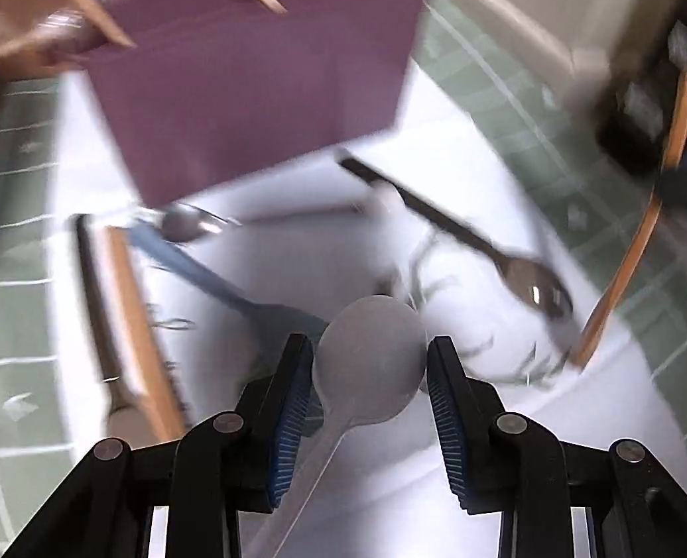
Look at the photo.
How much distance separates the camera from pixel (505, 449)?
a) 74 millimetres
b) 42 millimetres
a
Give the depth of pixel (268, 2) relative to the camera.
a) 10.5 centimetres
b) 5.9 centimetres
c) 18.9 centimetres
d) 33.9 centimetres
c
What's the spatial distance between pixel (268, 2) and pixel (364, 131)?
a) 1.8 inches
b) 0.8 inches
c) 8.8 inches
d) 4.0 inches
d
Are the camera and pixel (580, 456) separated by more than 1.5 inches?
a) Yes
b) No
a
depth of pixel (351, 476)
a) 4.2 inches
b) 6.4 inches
b
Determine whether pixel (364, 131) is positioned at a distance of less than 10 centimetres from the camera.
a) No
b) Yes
a
